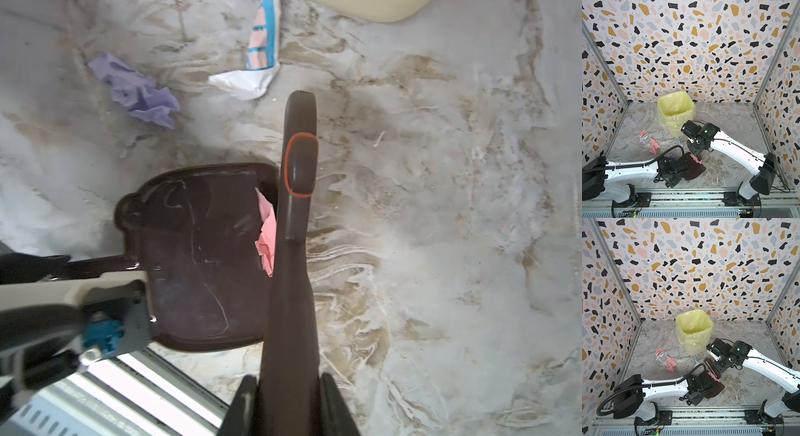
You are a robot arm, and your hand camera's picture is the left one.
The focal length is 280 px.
- closer: the glossy dark-brown plastic dustpan at (198, 261) or the dark-brown long-handled brush at (297, 226): dark-brown long-handled brush
- length of the lilac scrap at (138, 90) (centimetres): 8.9
- the lilac scrap at (138, 90) est. width (centimetres): 3.3
- the white-and-blue scrap at (257, 52) ↔ the dark-brown long-handled brush at (297, 226) distance (centimetres): 17.6
